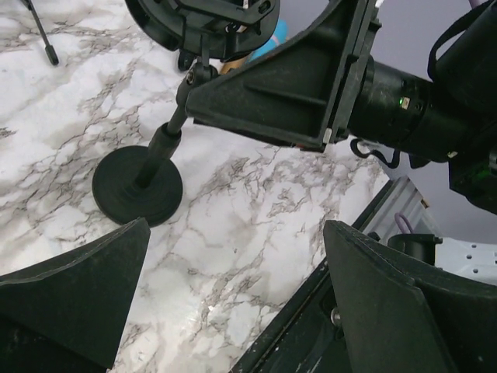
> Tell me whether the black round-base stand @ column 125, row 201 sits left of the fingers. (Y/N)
Y
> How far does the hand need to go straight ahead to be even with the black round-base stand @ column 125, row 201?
141 mm
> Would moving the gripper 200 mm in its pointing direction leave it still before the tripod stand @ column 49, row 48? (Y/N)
Y
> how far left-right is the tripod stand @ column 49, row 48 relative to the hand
left: 246 mm
